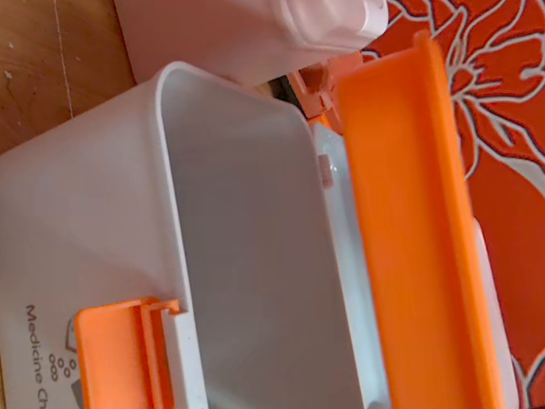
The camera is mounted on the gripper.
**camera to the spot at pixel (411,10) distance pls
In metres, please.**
Approx. 0.889 metres

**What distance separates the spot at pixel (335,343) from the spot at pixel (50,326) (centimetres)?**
Approx. 16.5 centimetres

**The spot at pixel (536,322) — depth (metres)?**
Approx. 0.767 metres

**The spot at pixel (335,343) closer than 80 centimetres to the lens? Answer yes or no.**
Yes

